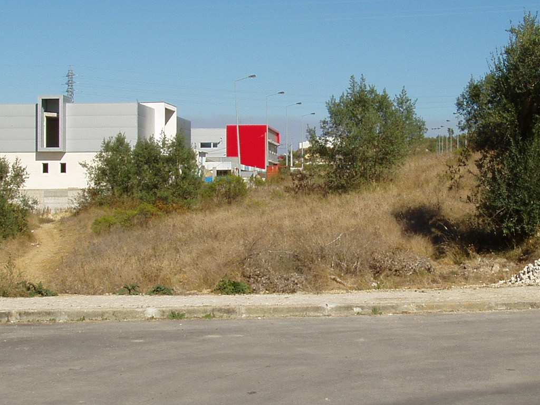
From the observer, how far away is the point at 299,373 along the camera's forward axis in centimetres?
781

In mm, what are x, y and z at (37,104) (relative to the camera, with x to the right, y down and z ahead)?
(-17875, -7547, 68183)

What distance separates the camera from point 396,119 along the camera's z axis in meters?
42.0

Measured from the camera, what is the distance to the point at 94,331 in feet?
34.3

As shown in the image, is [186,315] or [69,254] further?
[69,254]

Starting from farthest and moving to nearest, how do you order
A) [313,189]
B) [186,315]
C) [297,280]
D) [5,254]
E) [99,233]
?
[313,189], [99,233], [5,254], [297,280], [186,315]

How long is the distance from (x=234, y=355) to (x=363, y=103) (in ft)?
113

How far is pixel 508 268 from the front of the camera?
757 inches

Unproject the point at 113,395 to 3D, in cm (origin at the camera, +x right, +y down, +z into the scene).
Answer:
(-128, 159, 718)

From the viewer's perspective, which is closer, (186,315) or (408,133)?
(186,315)

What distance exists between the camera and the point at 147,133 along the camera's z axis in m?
70.7

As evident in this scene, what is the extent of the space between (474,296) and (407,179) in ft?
80.1

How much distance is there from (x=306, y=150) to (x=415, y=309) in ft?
110

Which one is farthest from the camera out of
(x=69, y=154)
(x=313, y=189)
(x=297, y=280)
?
(x=69, y=154)

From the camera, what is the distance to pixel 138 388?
7.40 meters

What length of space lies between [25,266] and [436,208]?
1234cm

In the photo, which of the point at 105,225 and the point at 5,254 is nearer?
the point at 5,254

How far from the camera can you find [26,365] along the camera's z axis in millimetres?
8477

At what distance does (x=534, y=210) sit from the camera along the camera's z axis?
2016 centimetres

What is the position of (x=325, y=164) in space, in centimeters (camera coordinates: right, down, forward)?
(270, -186, 4176)

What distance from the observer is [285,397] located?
691 cm

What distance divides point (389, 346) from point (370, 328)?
4.18 ft

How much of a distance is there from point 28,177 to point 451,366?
6015cm
